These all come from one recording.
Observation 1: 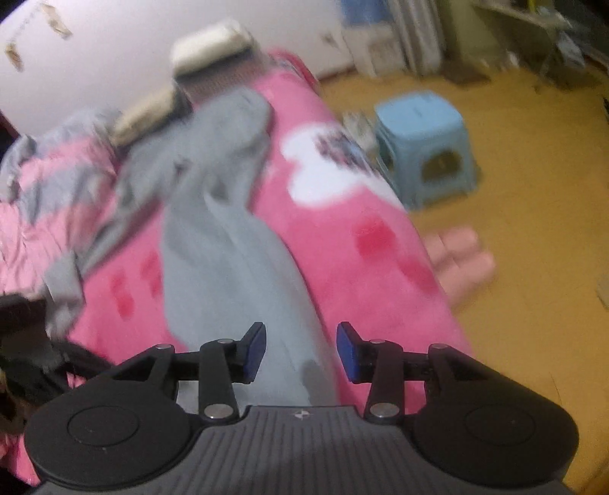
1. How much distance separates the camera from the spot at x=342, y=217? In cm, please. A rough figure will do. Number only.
29
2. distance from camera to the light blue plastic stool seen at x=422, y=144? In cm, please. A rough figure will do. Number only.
67
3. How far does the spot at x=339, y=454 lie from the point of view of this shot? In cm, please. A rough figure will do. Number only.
5
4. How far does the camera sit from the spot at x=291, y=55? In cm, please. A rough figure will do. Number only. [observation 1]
76
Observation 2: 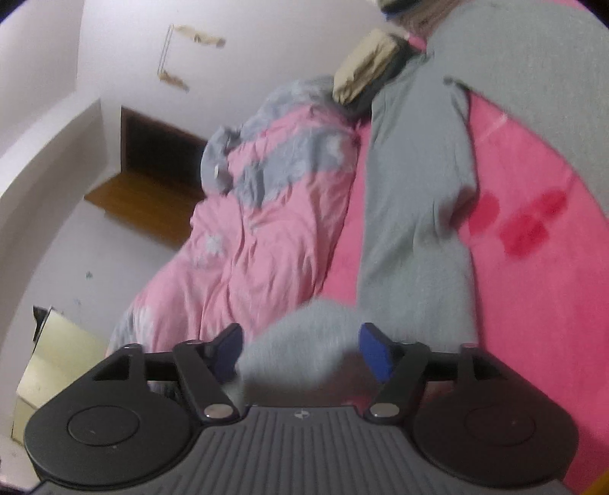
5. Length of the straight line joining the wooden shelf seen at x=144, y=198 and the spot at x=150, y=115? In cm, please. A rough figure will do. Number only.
80
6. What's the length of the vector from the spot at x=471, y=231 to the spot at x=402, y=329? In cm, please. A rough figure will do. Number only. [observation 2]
12
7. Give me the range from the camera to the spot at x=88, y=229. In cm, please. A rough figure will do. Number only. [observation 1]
56
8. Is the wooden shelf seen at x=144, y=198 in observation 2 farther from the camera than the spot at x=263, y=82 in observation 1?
yes
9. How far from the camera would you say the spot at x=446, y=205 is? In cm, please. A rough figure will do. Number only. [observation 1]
80
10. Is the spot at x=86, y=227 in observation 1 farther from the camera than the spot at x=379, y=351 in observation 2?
yes
